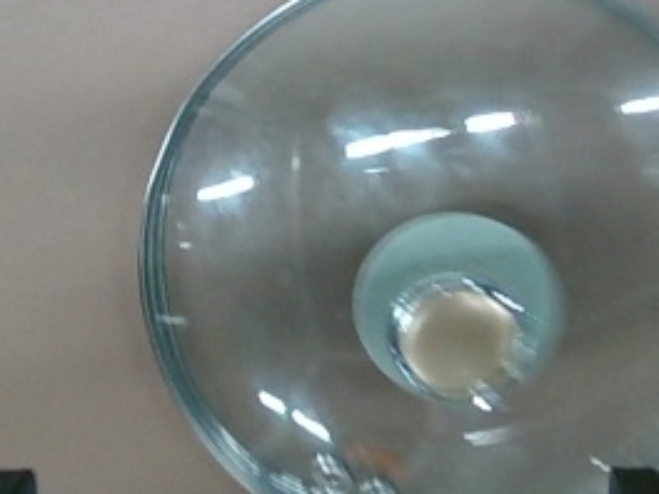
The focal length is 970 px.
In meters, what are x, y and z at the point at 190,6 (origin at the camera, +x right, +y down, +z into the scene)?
(-0.051, -0.088, 0.350)

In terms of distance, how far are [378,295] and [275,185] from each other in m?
0.057

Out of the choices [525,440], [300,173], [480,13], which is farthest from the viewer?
[525,440]

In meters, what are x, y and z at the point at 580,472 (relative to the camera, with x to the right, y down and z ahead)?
(0.102, 0.091, 0.401)

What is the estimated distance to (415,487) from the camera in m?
0.404

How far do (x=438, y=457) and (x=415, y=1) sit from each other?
18.3cm

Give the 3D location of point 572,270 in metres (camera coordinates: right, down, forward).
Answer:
(0.093, 0.009, 0.370)

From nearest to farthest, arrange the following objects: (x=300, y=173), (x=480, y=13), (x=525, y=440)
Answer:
(x=480, y=13) → (x=300, y=173) → (x=525, y=440)

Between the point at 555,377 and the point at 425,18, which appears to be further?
the point at 555,377

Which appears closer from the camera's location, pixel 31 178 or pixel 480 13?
pixel 480 13

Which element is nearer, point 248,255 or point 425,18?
point 425,18

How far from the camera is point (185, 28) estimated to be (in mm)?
354

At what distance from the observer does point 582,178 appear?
1.176 feet

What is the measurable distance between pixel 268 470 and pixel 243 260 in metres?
0.087

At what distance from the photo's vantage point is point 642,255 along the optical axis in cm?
36.6

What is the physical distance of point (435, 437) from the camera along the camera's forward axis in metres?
0.397

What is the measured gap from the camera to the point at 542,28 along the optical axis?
0.341 meters

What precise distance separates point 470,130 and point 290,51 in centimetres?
7.3

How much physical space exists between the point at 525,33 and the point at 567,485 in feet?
0.609

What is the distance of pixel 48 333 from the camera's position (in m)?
0.402

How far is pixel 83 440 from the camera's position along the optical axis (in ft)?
1.368

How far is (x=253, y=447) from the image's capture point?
399 millimetres

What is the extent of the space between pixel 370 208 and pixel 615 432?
0.444 ft
